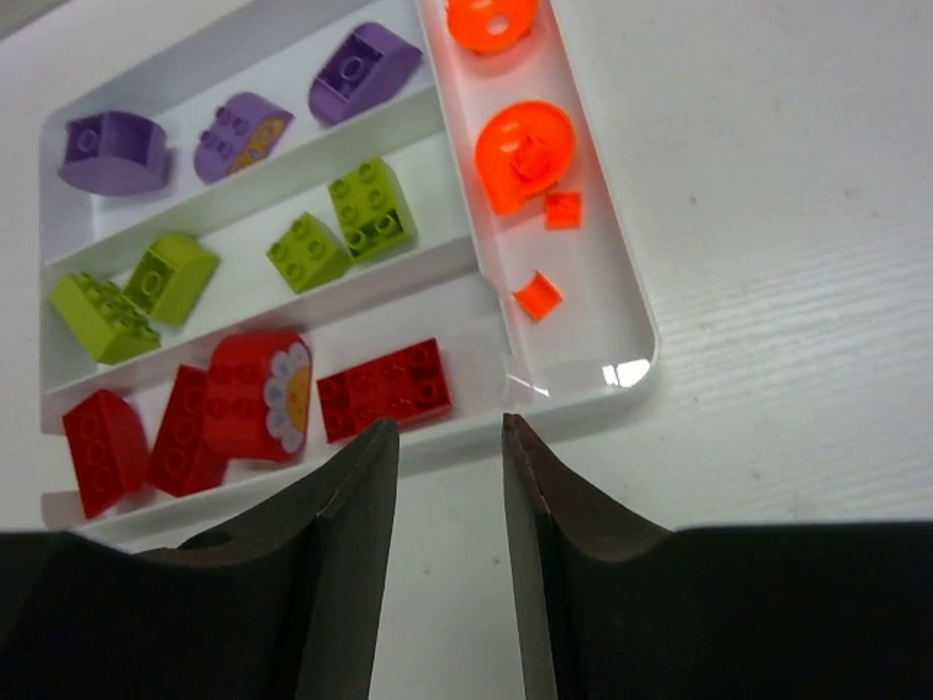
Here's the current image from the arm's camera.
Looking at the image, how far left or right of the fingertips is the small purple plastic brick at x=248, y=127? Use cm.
11.7cm to the left
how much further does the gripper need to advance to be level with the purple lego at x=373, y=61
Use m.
0.235m
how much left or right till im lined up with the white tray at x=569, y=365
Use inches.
2.0in to the right
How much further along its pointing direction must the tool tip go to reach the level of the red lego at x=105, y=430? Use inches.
3.5in
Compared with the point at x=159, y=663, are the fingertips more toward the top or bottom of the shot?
top
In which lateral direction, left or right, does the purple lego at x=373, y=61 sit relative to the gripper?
left
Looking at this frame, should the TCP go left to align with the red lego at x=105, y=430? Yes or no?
yes
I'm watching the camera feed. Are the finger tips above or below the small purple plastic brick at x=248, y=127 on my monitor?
below
